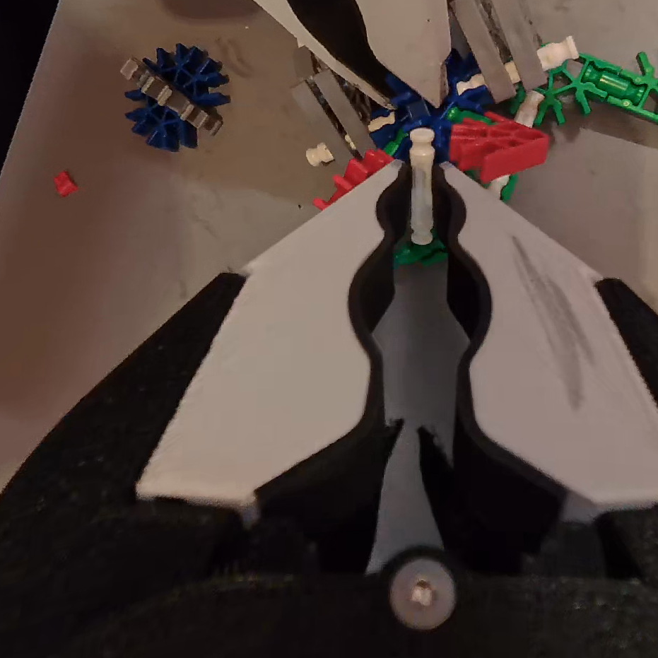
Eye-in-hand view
Going straight from the surface at <78, 206> to the surface at <124, 443> covers 184 mm.
The camera is separated from the surface at <78, 206> by 235 mm.
Looking through the camera, the surface at <322, 177> is about 196 mm away.
The surface at <46, 239> lies at roughly 241 mm from the camera.
